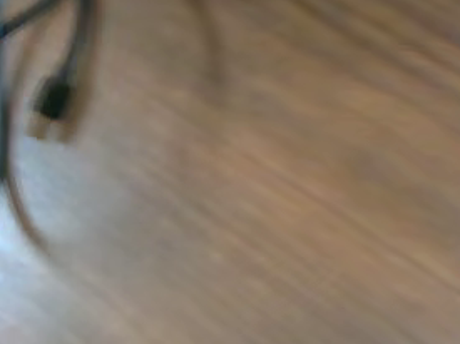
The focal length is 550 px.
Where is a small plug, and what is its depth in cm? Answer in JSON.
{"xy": [54, 99], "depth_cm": 27.9}
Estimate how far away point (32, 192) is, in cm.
27.8
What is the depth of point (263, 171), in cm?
24.9
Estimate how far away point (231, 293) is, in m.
0.243
